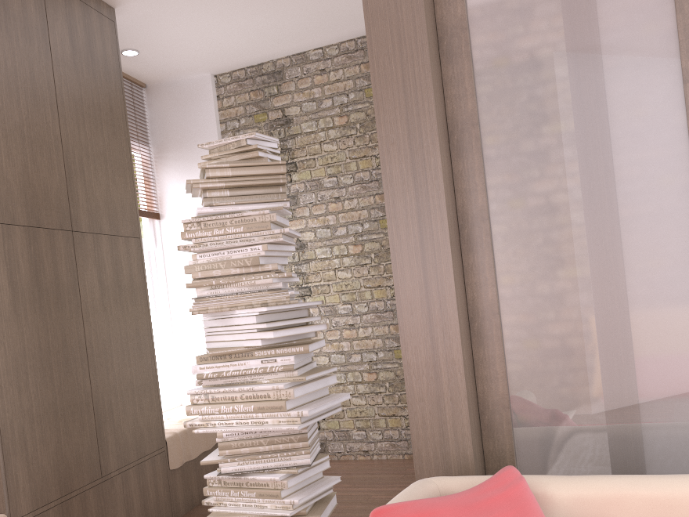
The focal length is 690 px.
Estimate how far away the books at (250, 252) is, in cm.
322.0
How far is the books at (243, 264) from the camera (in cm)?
323.4
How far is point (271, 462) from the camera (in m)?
3.179
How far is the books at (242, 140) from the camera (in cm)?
320.6
